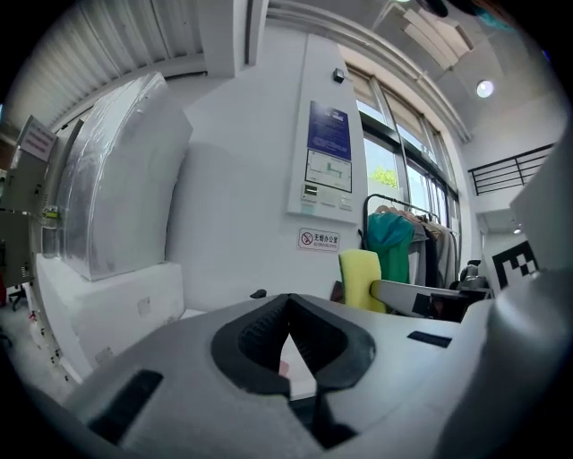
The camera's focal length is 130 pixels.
Prompt: Estimate the distance between the camera and the spot at pixel (347,297). Tell me briefly.
Response: 14.8 centimetres or so.

Prompt: Is distance camera to the spot at pixel (214,306) smaller than 40 centimetres?
Response: nope

Prompt: Quick one: the spot at pixel (168,239) nearer the lens than the spot at pixel (317,127)?
Response: yep

